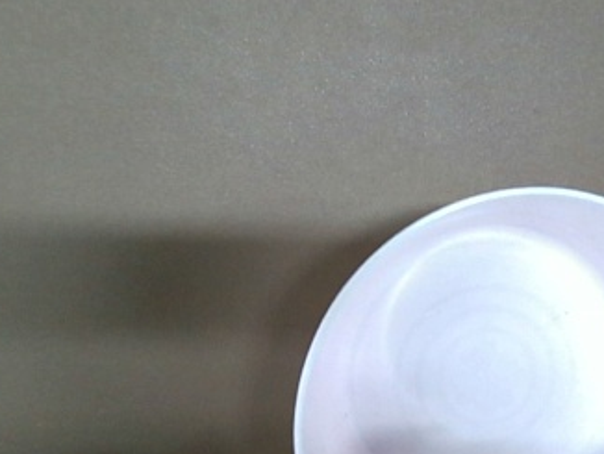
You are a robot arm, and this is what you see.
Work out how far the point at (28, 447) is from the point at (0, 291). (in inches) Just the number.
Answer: 1.8
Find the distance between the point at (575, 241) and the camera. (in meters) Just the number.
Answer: 0.197
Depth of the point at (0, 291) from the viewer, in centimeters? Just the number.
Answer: 21.6
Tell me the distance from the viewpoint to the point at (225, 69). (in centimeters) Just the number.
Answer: 21.2
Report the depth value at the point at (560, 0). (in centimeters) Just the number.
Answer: 21.1
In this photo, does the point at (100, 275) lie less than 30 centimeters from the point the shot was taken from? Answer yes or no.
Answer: Yes.
